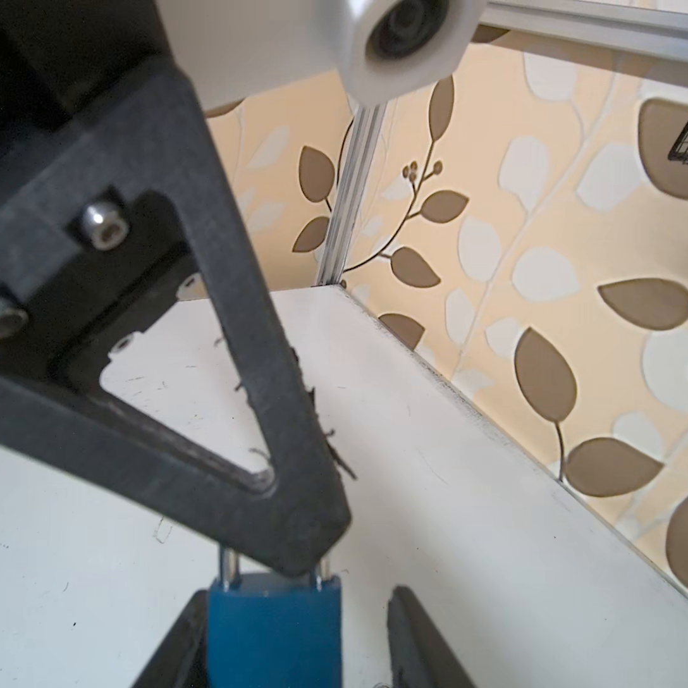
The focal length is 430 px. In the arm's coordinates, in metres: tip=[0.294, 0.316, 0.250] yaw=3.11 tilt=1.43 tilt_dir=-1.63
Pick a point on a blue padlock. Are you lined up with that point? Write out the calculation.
Blue padlock: at (274, 663)
Where the gripper would land, going straight down: (300, 611)
Gap right in the image: about -0.007 m
Gap up in the image: about -0.016 m
Image right, in the arm's axes = (cos(yaw), sin(yaw)) = (cos(3.11), sin(3.11)) = (-1.000, 0.032)
Image up, in the arm's axes = (-sin(yaw), cos(yaw)) = (-0.032, -1.000)
Move = gap right * image right + gap up * image up = -0.007 * (-1.000, 0.032) + (-0.016) * (-0.032, -1.000) = (0.008, 0.016) m
Goal = tip + move = (0.294, 0.316) + (0.008, 0.016) = (0.302, 0.332) m
Distance to move = sqrt(0.008^2 + 0.016^2) = 0.018 m
Lined up (within 0.02 m)? 0.018 < 0.02, so yes
